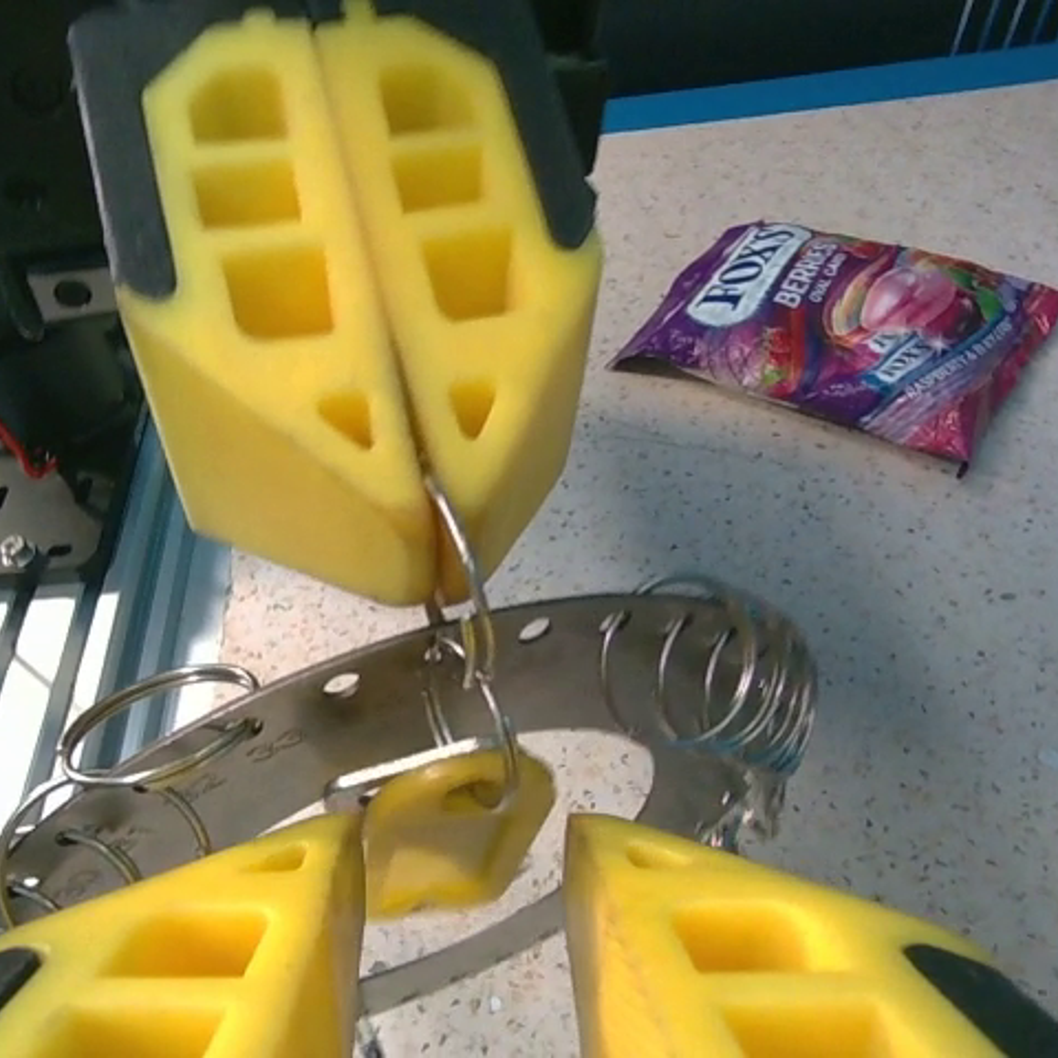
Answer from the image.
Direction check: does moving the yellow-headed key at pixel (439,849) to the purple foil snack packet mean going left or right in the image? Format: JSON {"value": "right"}
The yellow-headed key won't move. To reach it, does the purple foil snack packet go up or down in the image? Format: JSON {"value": "down"}
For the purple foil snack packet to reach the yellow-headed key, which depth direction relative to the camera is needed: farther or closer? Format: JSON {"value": "closer"}
